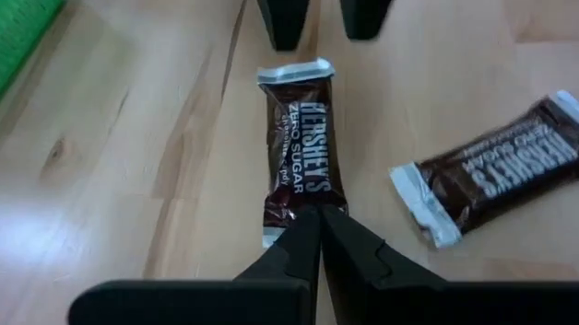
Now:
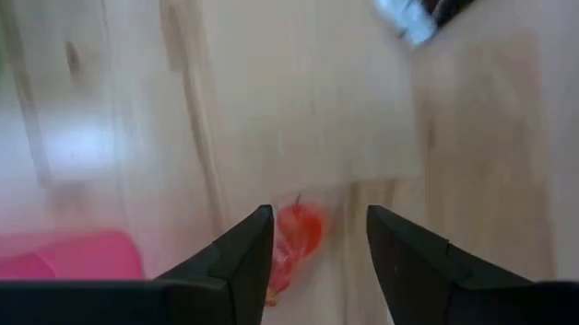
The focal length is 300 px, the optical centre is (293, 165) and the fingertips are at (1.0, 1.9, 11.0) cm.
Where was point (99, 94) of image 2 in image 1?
[63, 193]
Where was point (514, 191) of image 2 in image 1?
out of view
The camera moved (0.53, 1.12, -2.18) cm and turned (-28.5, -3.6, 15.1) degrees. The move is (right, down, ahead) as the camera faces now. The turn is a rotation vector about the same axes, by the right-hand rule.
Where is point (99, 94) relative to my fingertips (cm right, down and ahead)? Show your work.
Same point in image 1: (63, 193)
Lens distortion: small
Corrected for the turn = (63, 193) rotated by (28.5, 3.6, -15.1) degrees = (81, 100)
Shift in x = 81 - 99 = -18 px
Pixels from centre = 81 - 293 = -212 px
Depth = (focal length * move right - pixels from centre * move ahead) / shift = (300 * 0.53 - (-212) * (-2.18)) / (-18) = (159 - 462.16) / (-18) = -303.16 / (-18) = 16.8 cm
Right of the camera ~ -11.1 cm
Down from the camera ~ -4.1 cm
Offset = (right, down, depth) - fingertips = (-11.1, -4.1, 16.8) - (1.0, 1.9, 11.0) = (-12.1, -6.0, 5.8) cm
Would the fingertips close on that exact spot? no
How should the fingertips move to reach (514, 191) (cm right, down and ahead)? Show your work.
Same point in image 1: out of view, so can't triangulate
Estimated depth ~ 11.5 cm
Right of the camera = (x - centre x) * depth / focal length = (514 - 293) * 11.5 / 300 = 8.5 cm
Down from the camera = (y - centre y) * depth / focal length = (191 - 165) * 11.5 / 300 = 1.0 cm
Offset = (right, down, depth) - fingertips = (8.5, 1.0, 11.5) - (1.0, 1.9, 11.0) = (7.5, -0.9, 0.5) cm
Would the fingertips close on that exact spot? no
